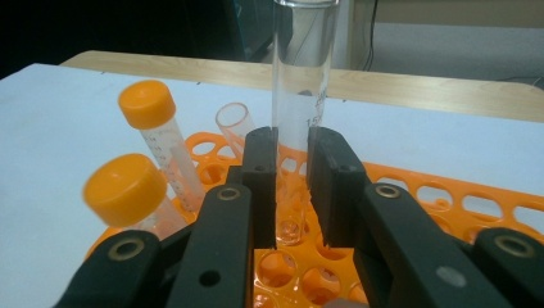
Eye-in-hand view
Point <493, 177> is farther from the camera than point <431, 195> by 4.3 cm.
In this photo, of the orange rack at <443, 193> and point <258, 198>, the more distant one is the orange rack at <443, 193>.
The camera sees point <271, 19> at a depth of 189.7 cm.
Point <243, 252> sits 5.4 cm from the camera.
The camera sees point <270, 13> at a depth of 187.2 cm.
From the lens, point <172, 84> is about 39.9 cm away.
